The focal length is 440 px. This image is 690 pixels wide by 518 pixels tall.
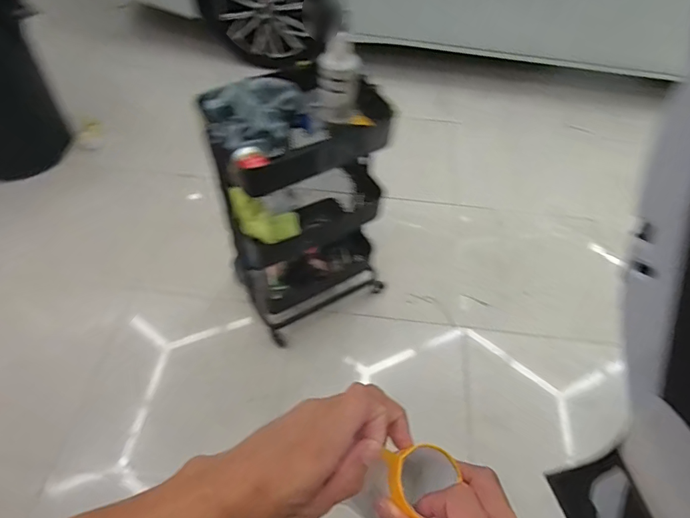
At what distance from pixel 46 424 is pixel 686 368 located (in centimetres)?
206.8

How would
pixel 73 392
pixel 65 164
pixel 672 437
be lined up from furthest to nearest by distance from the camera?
pixel 65 164 → pixel 73 392 → pixel 672 437

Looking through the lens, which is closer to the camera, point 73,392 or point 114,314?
point 73,392

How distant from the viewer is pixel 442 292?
213.5cm

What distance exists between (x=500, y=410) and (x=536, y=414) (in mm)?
147

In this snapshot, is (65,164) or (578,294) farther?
(65,164)

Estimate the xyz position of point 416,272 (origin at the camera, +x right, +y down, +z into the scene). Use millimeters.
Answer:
(352, 64, 2175)

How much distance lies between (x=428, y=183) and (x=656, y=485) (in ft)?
7.516

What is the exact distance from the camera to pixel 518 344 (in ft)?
6.325

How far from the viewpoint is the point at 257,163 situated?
0.996 m

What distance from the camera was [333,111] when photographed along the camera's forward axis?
1.237 meters

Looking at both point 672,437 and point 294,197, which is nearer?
point 672,437

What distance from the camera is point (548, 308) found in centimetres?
188.6

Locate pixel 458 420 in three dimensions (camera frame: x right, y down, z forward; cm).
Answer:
(38.2, 54.4, 147.4)

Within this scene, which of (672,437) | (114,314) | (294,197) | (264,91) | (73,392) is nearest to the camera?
(672,437)

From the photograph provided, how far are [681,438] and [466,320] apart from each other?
1586 mm

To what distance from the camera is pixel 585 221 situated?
1.857m

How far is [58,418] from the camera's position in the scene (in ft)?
5.811

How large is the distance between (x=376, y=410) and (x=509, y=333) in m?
1.845

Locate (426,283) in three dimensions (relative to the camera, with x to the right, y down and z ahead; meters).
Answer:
(0.400, 0.120, 2.165)

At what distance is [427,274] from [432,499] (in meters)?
1.932

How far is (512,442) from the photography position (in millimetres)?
1754

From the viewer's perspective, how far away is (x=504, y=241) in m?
2.036
